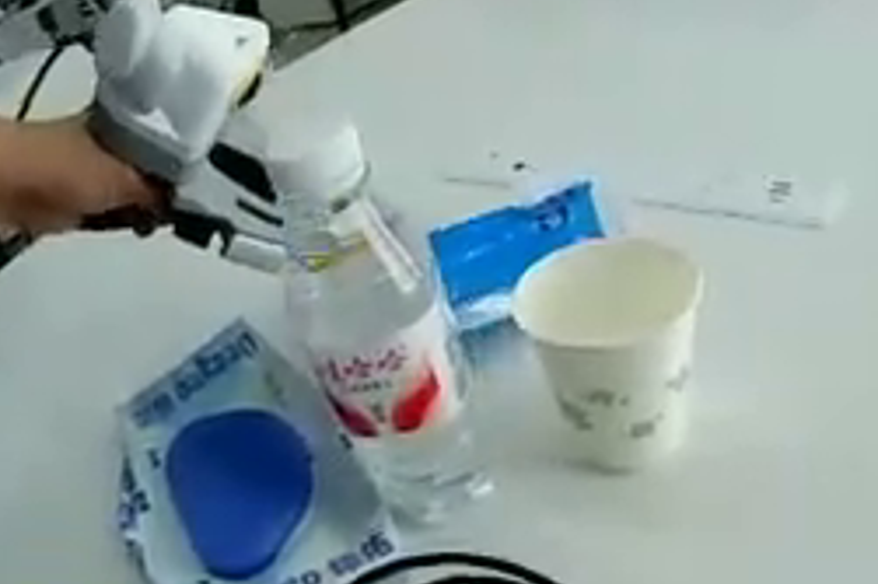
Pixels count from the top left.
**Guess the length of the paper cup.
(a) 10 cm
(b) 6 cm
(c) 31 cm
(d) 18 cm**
(a) 10 cm

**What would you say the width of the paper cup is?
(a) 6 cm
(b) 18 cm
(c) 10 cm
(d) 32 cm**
(a) 6 cm

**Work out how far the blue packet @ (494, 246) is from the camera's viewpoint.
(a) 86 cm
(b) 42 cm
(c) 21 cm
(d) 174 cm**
(b) 42 cm

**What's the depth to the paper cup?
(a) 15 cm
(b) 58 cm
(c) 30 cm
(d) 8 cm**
(c) 30 cm

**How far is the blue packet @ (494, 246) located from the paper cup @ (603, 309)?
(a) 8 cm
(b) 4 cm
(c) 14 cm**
(c) 14 cm

